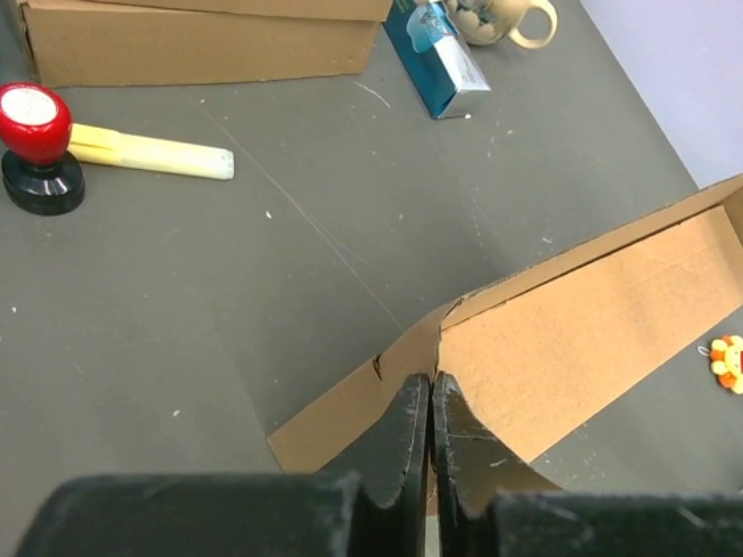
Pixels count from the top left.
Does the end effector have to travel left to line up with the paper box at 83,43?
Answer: yes
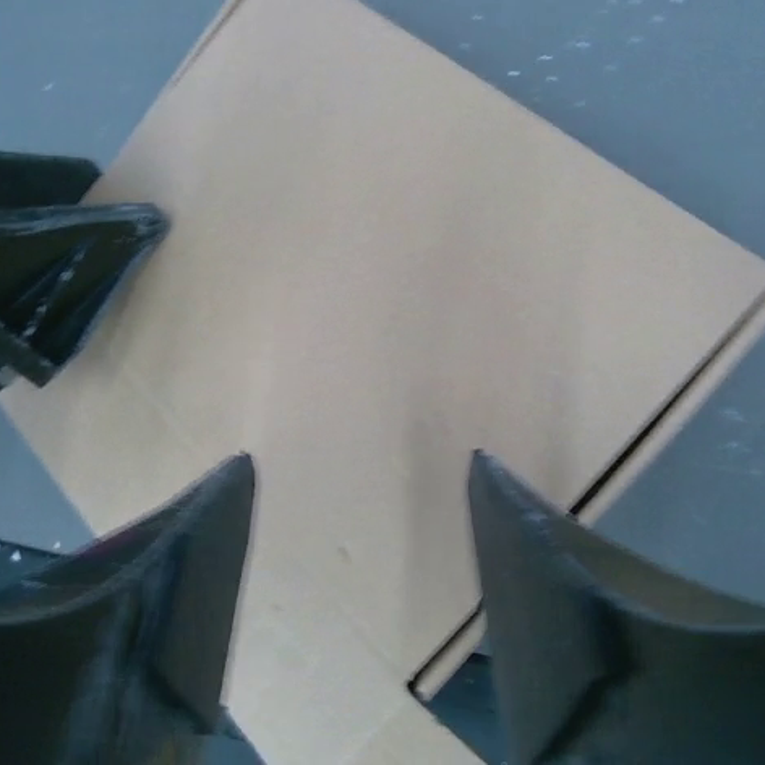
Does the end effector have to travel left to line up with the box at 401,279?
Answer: no
